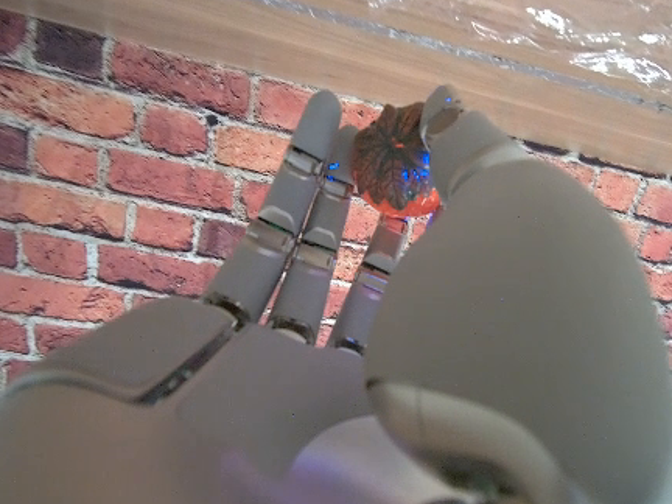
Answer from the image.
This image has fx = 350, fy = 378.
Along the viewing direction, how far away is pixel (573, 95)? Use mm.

Approximately 314 mm.

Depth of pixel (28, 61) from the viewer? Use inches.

Approximately 20.8 in.

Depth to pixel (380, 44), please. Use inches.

Approximately 12.1 in.

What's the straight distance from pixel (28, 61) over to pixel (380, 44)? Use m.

Approximately 0.505 m.

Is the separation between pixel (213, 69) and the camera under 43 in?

Yes.

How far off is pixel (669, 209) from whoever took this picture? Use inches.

Approximately 22.6 in.

